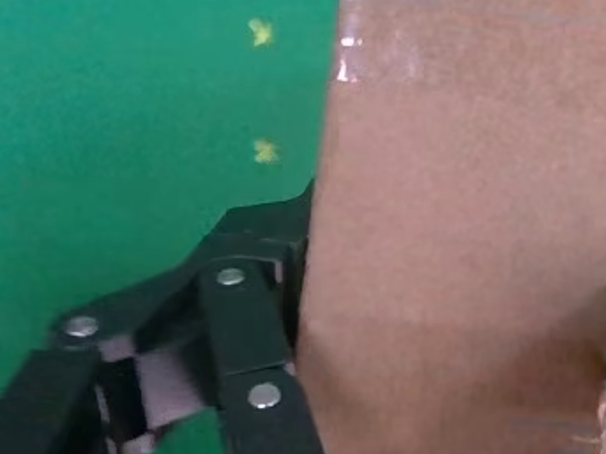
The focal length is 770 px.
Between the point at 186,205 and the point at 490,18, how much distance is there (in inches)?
10.49

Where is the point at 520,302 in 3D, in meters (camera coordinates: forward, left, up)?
(0.123, -0.035, -0.012)

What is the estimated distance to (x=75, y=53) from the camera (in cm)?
38.9

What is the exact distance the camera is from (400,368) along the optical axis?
0.126 meters

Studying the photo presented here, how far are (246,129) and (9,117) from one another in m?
0.118

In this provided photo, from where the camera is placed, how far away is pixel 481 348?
0.124 meters

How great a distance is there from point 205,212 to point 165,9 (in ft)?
0.333

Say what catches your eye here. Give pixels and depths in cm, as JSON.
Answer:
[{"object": "taped box", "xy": [481, 78], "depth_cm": 12.4}]

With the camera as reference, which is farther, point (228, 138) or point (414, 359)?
point (228, 138)

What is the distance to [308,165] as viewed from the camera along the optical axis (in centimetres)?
36.4

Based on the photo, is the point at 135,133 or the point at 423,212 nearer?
the point at 423,212

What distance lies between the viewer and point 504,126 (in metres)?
0.123

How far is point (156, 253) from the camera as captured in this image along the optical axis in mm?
377

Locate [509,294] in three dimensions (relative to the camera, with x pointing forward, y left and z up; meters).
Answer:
(0.123, -0.034, -0.011)

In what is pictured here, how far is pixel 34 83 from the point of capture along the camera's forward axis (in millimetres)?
392

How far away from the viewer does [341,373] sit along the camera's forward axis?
12.7 cm

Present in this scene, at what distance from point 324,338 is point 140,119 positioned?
0.275m
